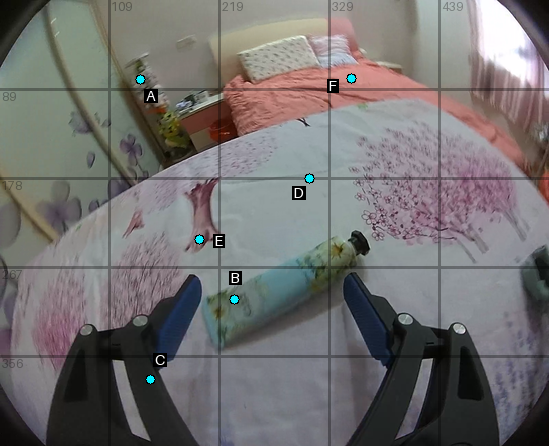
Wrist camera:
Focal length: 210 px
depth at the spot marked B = 12.2 centimetres.
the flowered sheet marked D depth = 19.0 centimetres.
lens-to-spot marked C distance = 4.1 centimetres.
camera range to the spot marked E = 17.3 centimetres.
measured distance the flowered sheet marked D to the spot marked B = 12.5 centimetres.
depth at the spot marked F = 118.6 centimetres.
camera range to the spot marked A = 119.3 centimetres.
